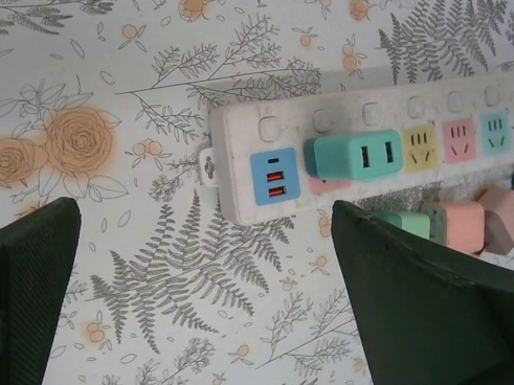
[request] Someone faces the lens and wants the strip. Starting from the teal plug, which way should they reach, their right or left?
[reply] Right
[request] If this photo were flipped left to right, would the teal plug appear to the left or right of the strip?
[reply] Left
